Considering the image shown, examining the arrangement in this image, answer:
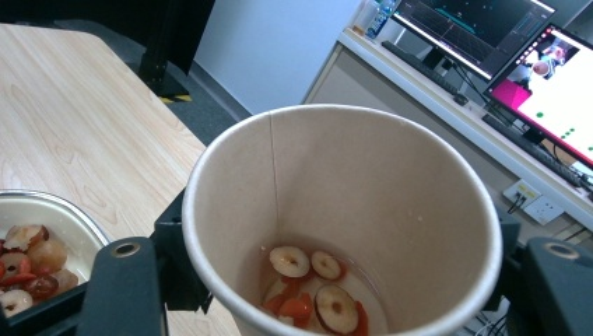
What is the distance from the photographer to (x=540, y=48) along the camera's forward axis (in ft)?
4.278

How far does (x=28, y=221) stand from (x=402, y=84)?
127.5 centimetres

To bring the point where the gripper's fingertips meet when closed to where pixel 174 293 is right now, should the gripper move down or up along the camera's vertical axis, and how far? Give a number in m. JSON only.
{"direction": "down", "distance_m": 0.024}

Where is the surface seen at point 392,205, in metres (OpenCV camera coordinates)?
(0.033, 0.013, 0.104)

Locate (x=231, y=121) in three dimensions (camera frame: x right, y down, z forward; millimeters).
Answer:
(-359, -261, 1703)

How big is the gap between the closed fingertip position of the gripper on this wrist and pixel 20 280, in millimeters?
162

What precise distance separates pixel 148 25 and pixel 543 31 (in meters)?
1.778

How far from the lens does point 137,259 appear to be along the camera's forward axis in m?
0.063

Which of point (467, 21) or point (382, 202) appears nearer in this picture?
point (382, 202)

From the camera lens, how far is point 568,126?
4.320 ft

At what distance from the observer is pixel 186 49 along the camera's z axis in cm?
150.8

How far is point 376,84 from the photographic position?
1331mm

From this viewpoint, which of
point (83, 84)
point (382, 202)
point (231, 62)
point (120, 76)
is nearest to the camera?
point (382, 202)

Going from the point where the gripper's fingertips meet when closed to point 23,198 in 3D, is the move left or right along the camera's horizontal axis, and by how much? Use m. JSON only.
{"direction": "left", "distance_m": 0.169}

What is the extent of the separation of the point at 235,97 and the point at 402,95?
93.1 centimetres

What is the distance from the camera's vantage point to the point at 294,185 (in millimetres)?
116

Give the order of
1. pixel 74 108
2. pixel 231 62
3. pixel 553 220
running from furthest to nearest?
pixel 231 62
pixel 553 220
pixel 74 108

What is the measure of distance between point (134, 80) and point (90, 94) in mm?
94

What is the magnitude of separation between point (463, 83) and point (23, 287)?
190.7cm

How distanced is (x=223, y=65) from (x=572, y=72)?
1659mm

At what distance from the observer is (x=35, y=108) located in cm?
38.9

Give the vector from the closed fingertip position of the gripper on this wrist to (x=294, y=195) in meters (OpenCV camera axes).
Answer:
(-0.009, 0.004, 0.007)

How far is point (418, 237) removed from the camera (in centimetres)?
9.3

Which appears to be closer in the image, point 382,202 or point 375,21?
point 382,202

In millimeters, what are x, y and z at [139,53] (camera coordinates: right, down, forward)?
(-852, -620, 1644)

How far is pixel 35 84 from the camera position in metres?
0.418

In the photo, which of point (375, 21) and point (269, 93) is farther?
point (269, 93)
